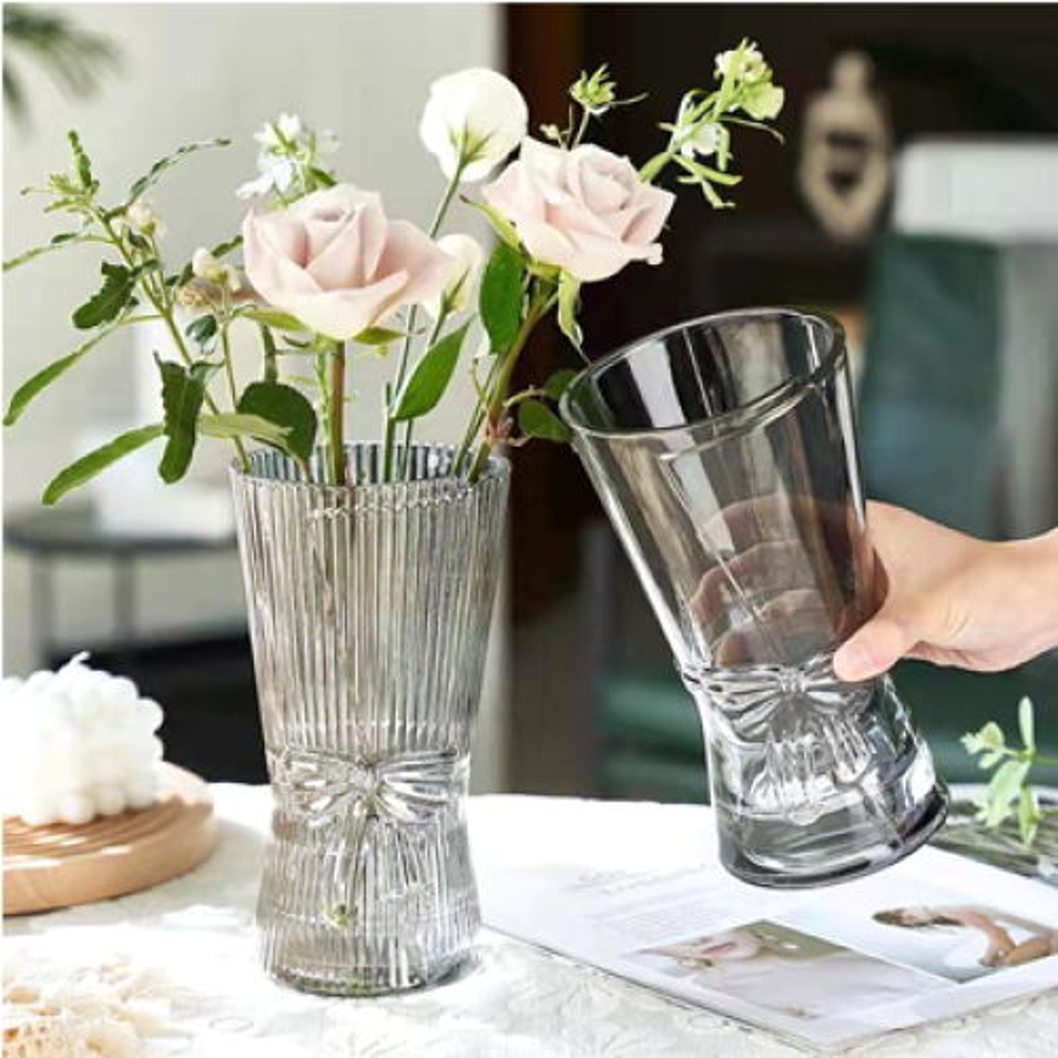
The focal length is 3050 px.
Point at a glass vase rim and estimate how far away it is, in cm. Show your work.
Pixel: (726, 415)
Endpoints: (559, 411), (845, 339)
Size in the image = √((845 − 559)² + (411 − 339)²) = 295 px
Real size ≈ 11.0 cm
Depth = focal length × real size ÷ size in the image = 3050 × 11.0 ÷ 295 = 113.7 cm
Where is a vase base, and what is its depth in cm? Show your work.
Pixel: (845, 866)
Endpoints: (741, 881), (942, 824)
Size in the image = √((942 − 741)² + (881 − 824)²) = 209 px
Real size ≈ 8.3 cm
Depth = focal length × real size ÷ size in the image = 3050 × 8.3 ÷ 209 = 121.1 cm
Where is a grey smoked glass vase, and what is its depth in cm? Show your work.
Pixel: (762, 585)
Endpoints: (686, 326), (847, 877)
Size in the image = √((847 − 686)² + (877 − 326)²) = 574 px
Real size ≈ 22.2 cm
Depth = focal length × real size ÷ size in the image = 3050 × 22.2 ÷ 574 = 118.0 cm
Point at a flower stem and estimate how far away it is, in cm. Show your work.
Pixel: (409, 324)
Endpoints: (384, 477), (464, 151)
Size in the image = √((464 − 384)² + (477 − 151)²) = 336 px
Real size ≈ 13.5 cm
Depth = focal length × real size ÷ size in the image = 3050 × 13.5 ÷ 336 = 122.5 cm
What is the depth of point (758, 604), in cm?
116.4
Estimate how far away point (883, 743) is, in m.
1.202
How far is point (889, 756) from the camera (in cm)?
120.3
